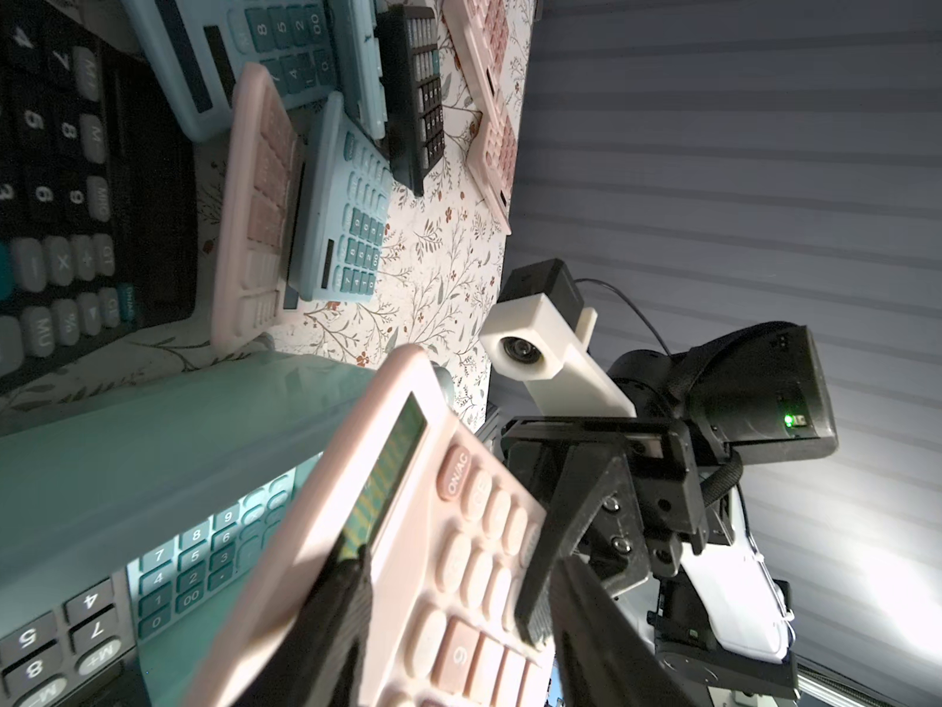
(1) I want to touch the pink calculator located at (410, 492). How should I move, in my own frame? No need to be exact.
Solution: 1 centimeter to the left; 1 centimeter up; 2 centimeters forward
